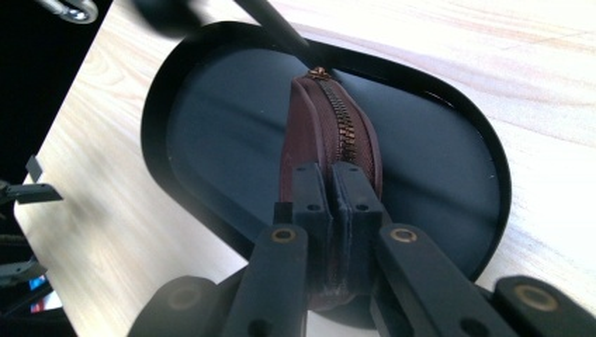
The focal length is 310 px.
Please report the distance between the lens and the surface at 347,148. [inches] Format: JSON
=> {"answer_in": 4.8}
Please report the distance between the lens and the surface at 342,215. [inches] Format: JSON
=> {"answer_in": 3.2}
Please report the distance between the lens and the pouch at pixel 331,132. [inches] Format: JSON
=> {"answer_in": 5.0}
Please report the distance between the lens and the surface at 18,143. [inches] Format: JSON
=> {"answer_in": 19.5}
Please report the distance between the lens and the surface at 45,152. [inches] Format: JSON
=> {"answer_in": 16.4}
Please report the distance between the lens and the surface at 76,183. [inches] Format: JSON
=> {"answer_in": 14.4}
